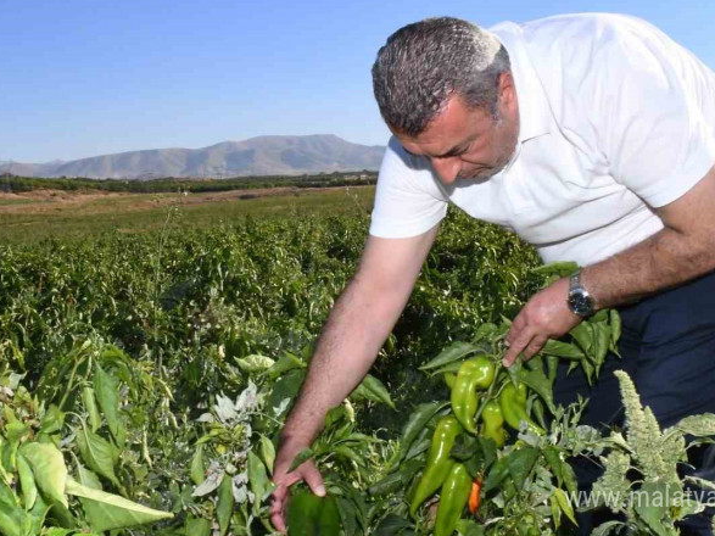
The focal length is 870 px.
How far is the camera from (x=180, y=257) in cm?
780

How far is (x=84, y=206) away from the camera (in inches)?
2593

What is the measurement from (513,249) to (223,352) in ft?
11.6

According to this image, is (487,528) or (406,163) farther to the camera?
(406,163)

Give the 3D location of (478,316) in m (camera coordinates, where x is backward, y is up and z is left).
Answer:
(-4.34, -0.24, -0.60)

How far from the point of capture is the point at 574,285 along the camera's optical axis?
186cm

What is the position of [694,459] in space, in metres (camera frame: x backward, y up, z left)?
(-2.14, -0.47, -0.83)

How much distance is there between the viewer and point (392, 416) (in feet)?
14.4

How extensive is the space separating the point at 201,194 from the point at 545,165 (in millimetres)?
78810

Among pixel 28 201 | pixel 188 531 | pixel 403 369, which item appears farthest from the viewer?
pixel 28 201

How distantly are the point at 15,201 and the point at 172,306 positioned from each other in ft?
244

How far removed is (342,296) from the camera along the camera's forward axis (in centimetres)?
217

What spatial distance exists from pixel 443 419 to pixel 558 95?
2.55ft

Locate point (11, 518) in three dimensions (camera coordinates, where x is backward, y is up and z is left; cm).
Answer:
(-91, -26, 36)

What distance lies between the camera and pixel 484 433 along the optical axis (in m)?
1.70

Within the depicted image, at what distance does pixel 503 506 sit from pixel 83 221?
47201mm

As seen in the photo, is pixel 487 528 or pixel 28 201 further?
pixel 28 201

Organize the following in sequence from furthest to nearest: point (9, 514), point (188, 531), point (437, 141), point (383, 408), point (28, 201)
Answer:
point (28, 201) → point (383, 408) → point (437, 141) → point (188, 531) → point (9, 514)

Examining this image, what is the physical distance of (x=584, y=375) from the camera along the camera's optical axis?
2.33 meters

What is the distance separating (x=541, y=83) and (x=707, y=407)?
859mm

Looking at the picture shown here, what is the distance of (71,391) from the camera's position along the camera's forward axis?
1442 mm

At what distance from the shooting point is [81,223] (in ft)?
144

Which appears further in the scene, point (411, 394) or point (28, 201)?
point (28, 201)
